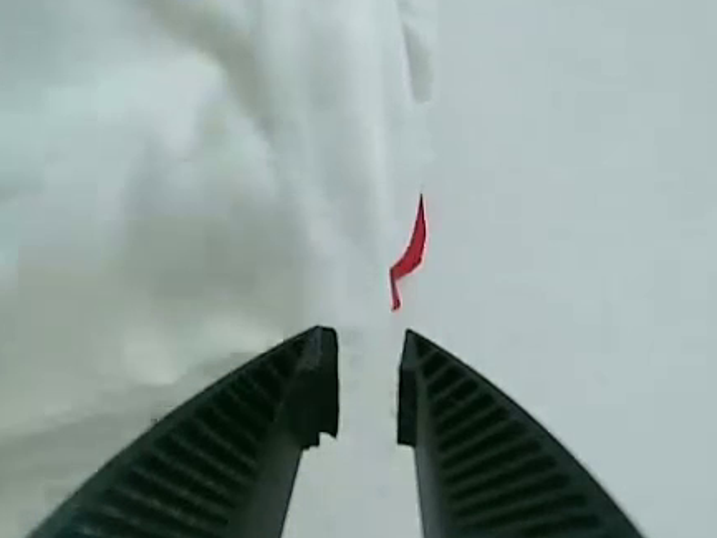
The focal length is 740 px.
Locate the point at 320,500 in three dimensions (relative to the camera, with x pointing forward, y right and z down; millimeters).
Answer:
(217, -11, 66)

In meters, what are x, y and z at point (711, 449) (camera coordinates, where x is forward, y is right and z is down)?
(0.240, 0.113, 0.058)

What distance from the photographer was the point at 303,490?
0.216 meters

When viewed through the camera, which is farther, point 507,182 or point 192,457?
point 507,182

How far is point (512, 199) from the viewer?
0.229 m

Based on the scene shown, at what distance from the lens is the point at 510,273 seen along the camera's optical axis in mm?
229

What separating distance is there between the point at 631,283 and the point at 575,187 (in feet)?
0.117

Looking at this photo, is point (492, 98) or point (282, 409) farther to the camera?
point (492, 98)

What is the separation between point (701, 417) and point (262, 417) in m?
0.191

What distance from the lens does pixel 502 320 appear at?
0.228 m

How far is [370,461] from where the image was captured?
0.219 m

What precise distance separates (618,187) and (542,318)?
4.9cm

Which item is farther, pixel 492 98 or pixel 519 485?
pixel 492 98

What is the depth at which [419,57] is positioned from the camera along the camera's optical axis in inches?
8.65

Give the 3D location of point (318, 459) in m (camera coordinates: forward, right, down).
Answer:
(0.217, -0.011, 0.055)

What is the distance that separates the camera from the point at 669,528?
237mm

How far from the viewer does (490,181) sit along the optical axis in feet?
0.749

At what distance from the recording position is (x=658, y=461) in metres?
0.236

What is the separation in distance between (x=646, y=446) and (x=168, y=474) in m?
0.191

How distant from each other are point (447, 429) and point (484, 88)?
0.519 ft

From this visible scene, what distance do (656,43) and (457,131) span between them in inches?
2.94
